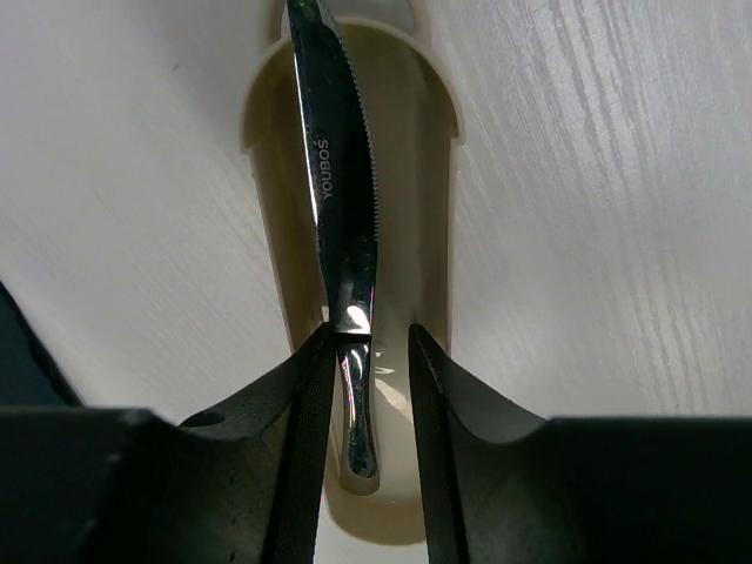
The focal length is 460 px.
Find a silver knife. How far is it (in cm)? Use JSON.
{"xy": [333, 116], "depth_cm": 10.7}
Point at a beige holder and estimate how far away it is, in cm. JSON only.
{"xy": [411, 108], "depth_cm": 11.6}
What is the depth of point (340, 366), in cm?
14.4
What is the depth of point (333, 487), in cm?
19.1
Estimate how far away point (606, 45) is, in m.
0.104
